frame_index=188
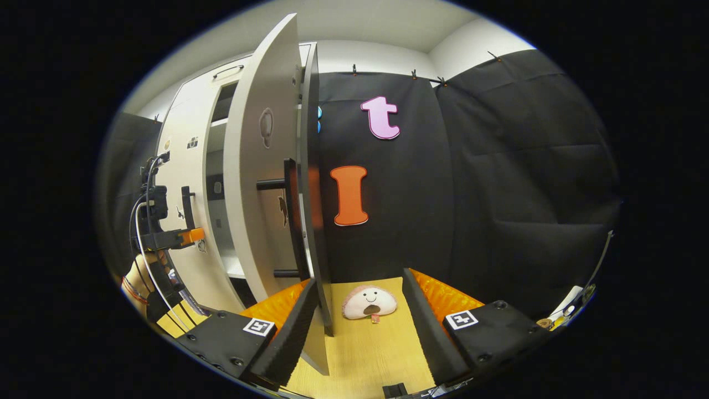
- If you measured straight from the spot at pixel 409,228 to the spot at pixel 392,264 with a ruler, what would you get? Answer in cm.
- approximately 18.7 centimetres
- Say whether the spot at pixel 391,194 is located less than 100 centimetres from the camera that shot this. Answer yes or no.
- yes
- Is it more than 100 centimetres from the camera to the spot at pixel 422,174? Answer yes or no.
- no
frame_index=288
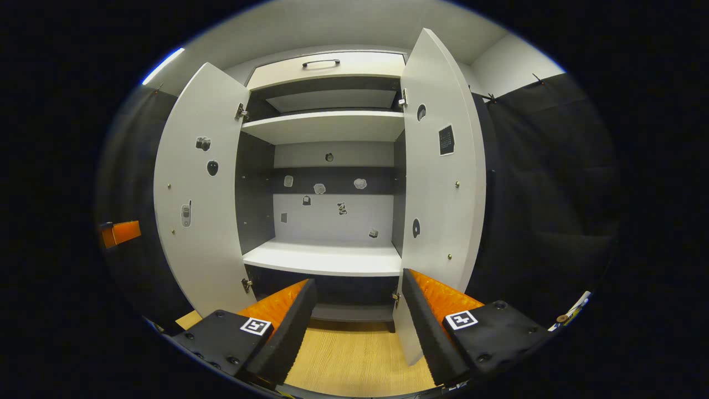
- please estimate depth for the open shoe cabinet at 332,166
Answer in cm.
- approximately 69.9 centimetres
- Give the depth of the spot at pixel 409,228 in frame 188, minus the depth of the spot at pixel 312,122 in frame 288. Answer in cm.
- 24.9 centimetres
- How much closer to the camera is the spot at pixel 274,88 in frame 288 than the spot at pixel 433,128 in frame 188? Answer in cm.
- 25.7 centimetres
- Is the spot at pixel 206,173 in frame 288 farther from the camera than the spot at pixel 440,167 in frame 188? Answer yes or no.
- no
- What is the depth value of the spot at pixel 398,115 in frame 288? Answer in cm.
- approximately 40.2 centimetres
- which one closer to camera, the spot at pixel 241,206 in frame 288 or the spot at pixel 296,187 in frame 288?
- the spot at pixel 241,206 in frame 288
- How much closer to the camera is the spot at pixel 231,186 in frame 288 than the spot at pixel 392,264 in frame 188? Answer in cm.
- 28.3 centimetres
